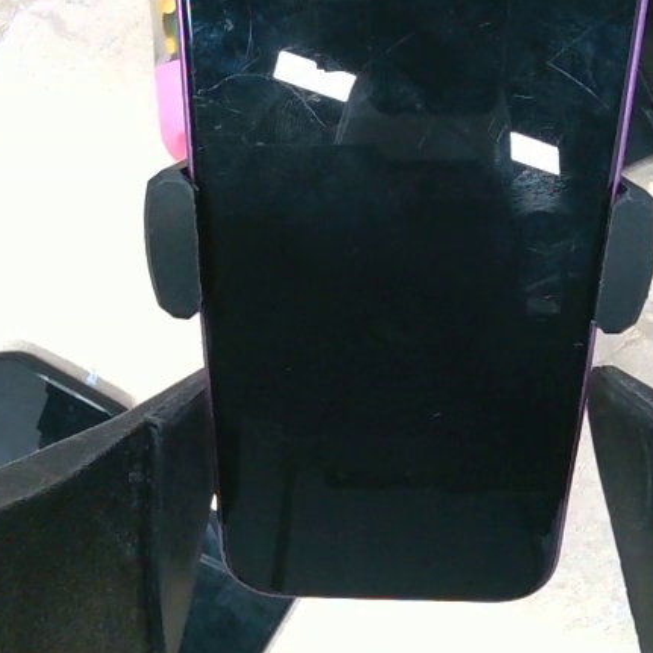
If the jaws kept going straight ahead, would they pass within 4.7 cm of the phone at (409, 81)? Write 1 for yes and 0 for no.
0
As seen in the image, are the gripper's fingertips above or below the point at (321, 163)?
below
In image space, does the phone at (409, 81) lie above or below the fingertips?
above
